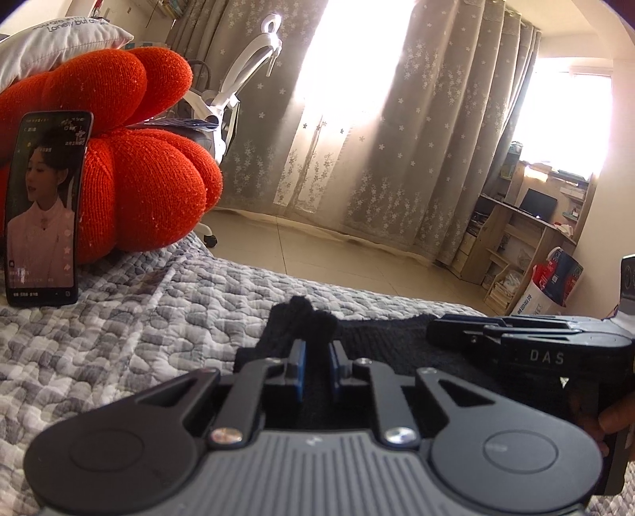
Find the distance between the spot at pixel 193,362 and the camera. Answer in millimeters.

179 millimeters from the camera.

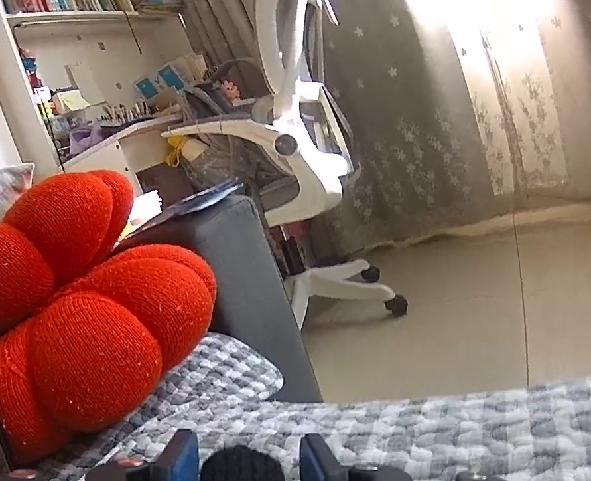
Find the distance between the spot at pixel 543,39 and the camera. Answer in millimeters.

1490 millimeters from the camera.

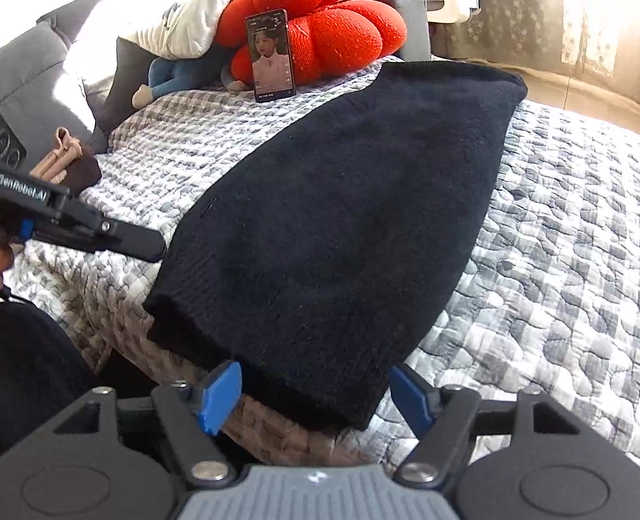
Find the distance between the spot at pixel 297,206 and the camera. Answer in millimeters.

269 millimeters from the camera.

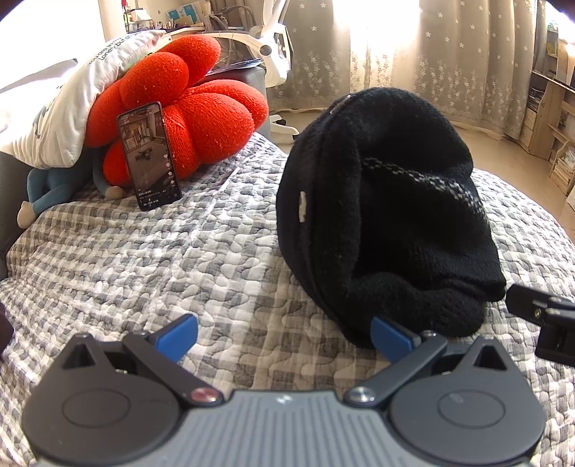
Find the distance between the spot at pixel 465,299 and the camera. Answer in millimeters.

174 millimeters from the camera.

